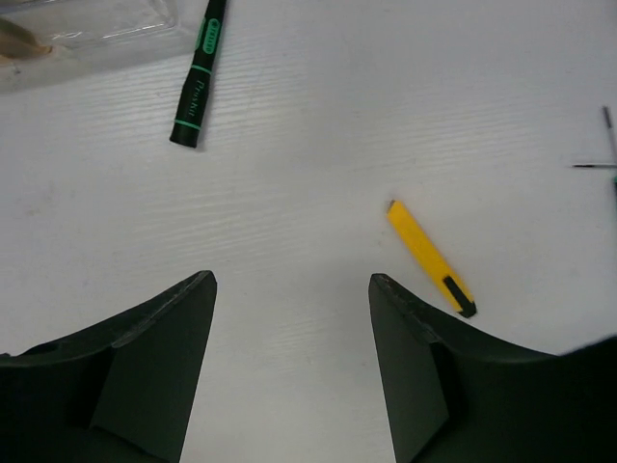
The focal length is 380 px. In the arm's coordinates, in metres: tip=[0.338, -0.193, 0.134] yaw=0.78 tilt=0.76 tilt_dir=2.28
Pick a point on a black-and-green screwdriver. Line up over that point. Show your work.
Black-and-green screwdriver: pixel (196, 91)
Where the gripper would land: (284, 241)
Offset right in the picture ≈ -0.055 m
Offset up in the picture ≈ 0.095 m
Picture right, in the arm's axes = (cos(yaw), sin(yaw)) = (cos(0.78), sin(0.78)) = (0.711, 0.703)
Picture up, in the arm's axes = (-sin(yaw), cos(yaw)) = (-0.703, 0.711)
Move = offset right · picture right + offset up · picture up = -0.055 · (0.711, 0.703) + 0.095 · (-0.703, 0.711) = (-0.106, 0.029) m
New position = tip + move = (0.338, -0.193) + (-0.106, 0.029) = (0.232, -0.164) m
Distance to move = √((-0.106)² + 0.029²) = 0.110 m
Lined up already (within 0.02 m)? 0.110 ≥ 0.02, so no
